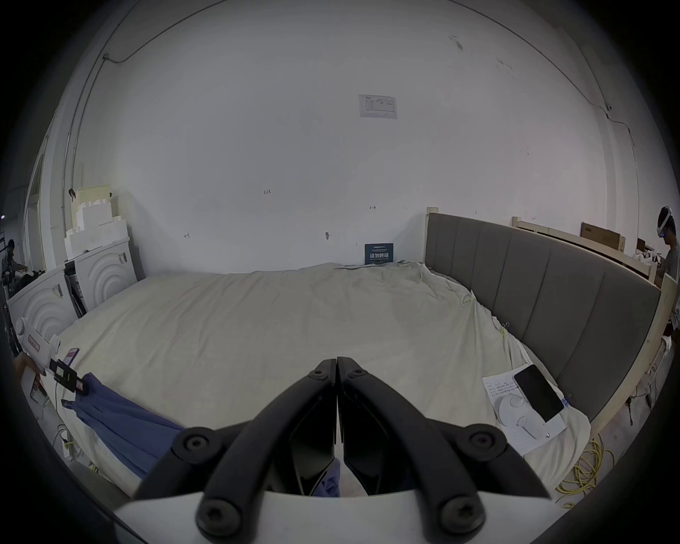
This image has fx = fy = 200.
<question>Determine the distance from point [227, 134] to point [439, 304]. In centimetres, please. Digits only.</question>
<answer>144.5</answer>
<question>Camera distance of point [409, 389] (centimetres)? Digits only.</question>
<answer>36.2</answer>
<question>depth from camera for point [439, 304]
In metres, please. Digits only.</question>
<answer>0.651</answer>
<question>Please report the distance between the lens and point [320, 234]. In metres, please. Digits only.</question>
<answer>1.171</answer>
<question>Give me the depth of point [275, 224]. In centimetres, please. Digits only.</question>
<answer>113.7</answer>
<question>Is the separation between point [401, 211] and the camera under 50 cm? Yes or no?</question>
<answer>no</answer>
